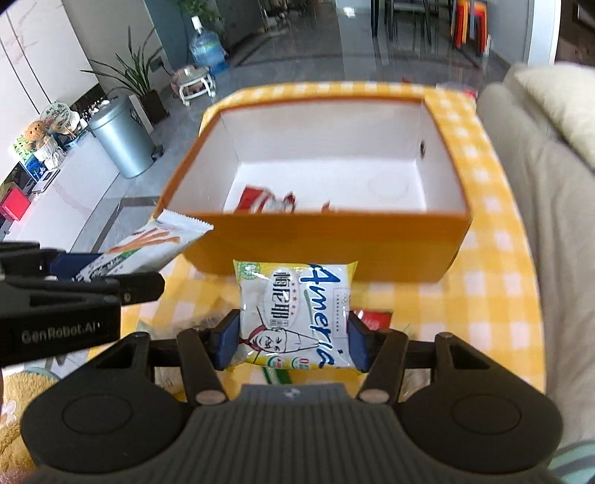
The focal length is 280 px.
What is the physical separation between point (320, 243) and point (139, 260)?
0.484 ft

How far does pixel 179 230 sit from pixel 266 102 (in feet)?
0.82

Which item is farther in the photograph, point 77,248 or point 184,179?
point 77,248

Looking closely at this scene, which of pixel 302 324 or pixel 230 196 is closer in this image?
pixel 302 324

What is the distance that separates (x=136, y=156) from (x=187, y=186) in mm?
1167

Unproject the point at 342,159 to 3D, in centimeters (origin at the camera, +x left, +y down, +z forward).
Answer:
(-7.5, -14.0, 40.5)

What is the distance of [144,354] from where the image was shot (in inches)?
2.82

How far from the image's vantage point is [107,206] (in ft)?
3.80

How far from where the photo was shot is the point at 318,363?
0.12 meters

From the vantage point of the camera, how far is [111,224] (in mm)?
1070

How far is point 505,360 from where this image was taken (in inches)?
8.19

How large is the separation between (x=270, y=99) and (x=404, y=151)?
20.6cm

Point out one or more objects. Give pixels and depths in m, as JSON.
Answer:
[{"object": "red packet", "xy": [376, 320], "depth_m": 0.255}, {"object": "yellow-and-white snack bag", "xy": [298, 317], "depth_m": 0.130}]

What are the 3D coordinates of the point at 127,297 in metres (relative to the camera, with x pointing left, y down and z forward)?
(0.082, 0.023, 0.120)

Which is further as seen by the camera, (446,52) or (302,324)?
(446,52)

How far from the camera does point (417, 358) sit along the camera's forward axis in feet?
0.27

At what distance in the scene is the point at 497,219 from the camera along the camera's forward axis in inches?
11.82

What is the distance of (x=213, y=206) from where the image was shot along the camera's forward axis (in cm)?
36.5
